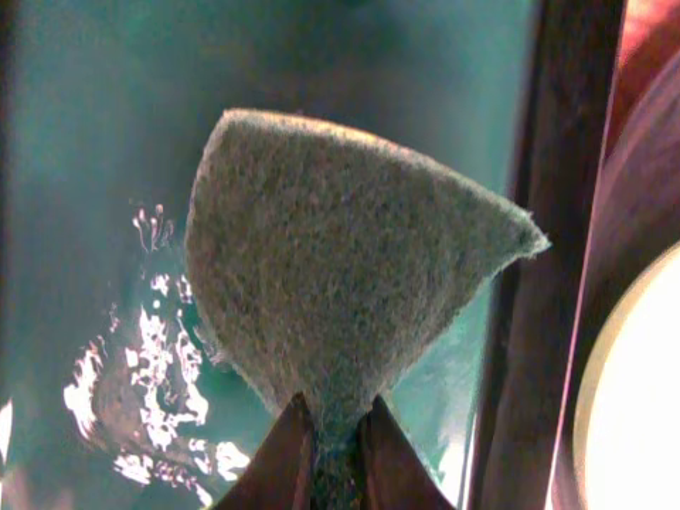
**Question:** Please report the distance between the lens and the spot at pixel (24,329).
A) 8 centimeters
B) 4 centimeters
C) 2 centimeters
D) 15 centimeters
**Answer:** D

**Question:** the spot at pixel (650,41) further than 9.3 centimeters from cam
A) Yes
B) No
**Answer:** A

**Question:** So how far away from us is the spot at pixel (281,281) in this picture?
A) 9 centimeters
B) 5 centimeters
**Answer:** A

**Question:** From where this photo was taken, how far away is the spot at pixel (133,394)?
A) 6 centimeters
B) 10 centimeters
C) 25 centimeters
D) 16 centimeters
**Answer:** D

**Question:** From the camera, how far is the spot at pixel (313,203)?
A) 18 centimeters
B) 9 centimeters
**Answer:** B

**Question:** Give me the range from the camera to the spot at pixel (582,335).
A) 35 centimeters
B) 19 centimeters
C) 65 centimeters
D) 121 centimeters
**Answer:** B

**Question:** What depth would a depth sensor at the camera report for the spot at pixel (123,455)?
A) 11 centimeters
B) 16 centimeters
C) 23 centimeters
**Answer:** B

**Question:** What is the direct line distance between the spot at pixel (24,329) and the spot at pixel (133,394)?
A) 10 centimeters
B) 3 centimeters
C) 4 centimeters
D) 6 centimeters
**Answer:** C

